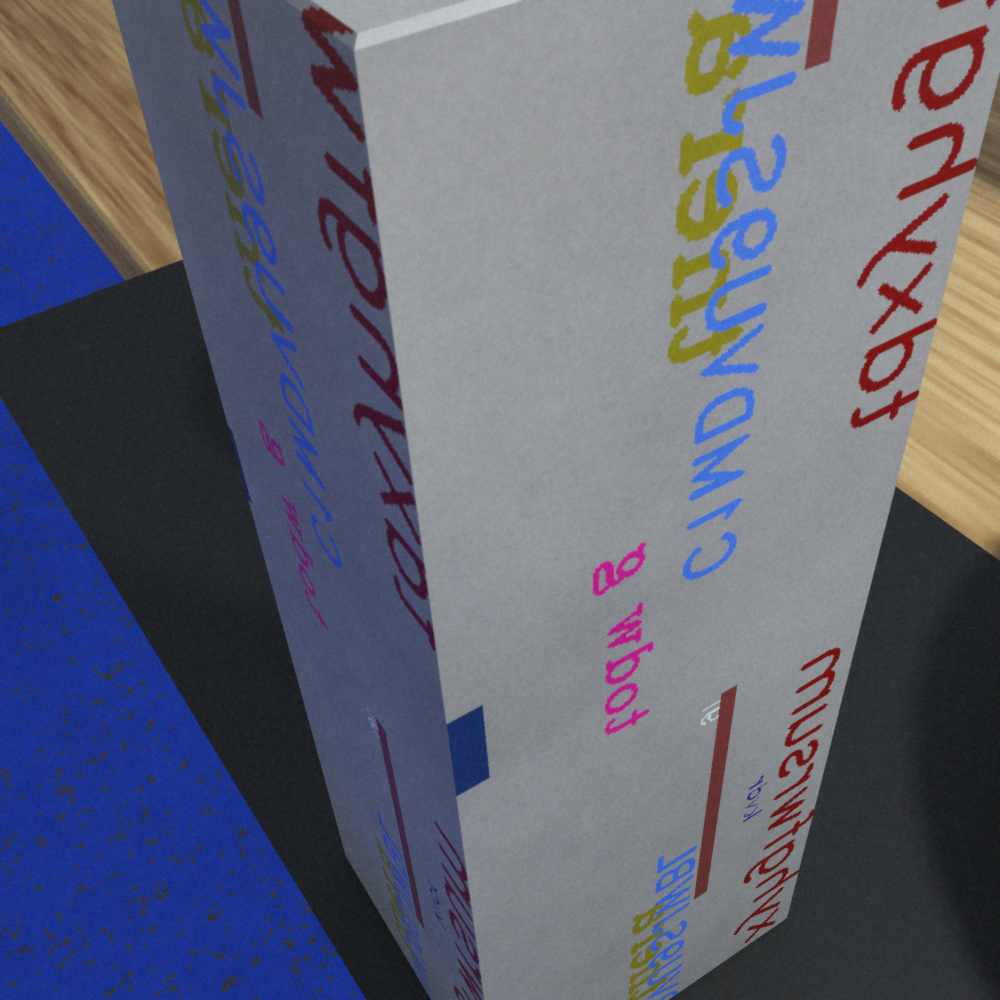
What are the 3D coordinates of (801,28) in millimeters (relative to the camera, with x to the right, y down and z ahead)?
(27, -42, 107)

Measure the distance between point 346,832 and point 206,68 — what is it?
180 mm

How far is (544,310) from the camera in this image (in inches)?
4.33

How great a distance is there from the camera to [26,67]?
60.1 cm

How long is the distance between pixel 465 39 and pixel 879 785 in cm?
23.7

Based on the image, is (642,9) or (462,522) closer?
(642,9)

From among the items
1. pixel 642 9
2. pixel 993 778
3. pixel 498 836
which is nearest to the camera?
pixel 642 9

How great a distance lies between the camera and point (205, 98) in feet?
0.398

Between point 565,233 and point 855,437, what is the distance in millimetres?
65

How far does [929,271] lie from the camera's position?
14.1 centimetres

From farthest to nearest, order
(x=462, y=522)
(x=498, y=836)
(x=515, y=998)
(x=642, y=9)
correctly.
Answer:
1. (x=515, y=998)
2. (x=498, y=836)
3. (x=462, y=522)
4. (x=642, y=9)

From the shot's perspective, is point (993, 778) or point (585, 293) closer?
point (585, 293)

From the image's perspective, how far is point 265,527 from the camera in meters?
0.191

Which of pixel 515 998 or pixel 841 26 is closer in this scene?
pixel 841 26

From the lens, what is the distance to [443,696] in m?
0.138

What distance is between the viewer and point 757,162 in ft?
0.374

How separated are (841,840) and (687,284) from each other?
19.2 cm

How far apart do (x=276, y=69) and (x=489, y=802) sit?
9.7 centimetres

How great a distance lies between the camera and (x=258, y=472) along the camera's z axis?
178 mm

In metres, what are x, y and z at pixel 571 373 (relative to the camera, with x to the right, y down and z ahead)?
(0.007, -0.012, 0.117)

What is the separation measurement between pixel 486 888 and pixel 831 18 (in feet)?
0.404

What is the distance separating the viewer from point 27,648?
5.045 ft

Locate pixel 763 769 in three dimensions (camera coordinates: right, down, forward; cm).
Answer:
(4.5, 4.6, 20.2)
